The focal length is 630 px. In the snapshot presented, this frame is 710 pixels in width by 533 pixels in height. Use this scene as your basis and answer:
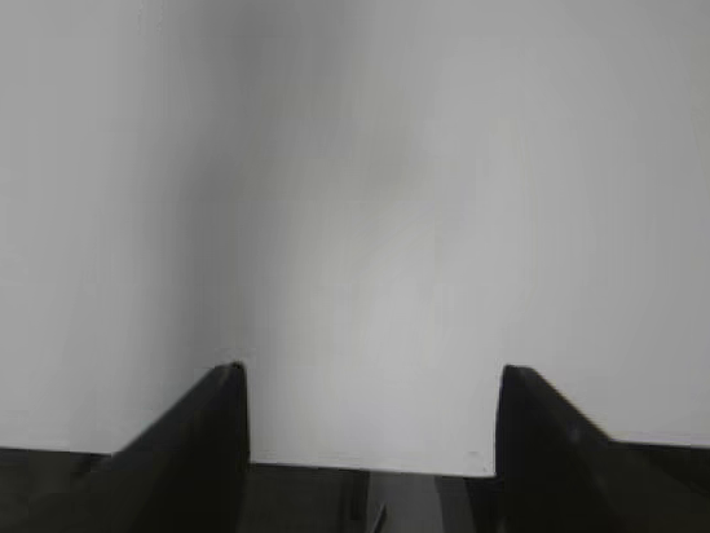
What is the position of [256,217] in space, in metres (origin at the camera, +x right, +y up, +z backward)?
(-0.043, 0.022, -0.281)

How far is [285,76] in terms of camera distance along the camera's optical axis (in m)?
0.27

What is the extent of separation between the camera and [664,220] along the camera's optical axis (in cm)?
27.4

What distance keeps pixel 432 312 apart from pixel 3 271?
195mm

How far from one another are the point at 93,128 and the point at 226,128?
5.8cm

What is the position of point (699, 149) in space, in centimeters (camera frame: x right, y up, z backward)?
(14.5, 4.9, -26.6)

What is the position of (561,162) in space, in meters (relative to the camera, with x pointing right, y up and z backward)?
(0.089, 0.045, -0.270)

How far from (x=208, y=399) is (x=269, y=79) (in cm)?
19.4

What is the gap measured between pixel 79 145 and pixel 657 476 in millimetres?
264

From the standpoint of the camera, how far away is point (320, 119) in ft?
0.89

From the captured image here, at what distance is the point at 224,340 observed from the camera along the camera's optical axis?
0.963ft

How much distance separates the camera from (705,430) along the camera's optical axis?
0.960 ft

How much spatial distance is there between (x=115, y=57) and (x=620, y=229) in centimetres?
22.8

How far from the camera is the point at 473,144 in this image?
10.62 inches

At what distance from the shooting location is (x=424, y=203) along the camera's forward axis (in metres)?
0.28

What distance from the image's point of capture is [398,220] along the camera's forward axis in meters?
0.28

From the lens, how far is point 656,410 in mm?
292

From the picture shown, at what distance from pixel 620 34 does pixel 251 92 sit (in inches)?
6.06
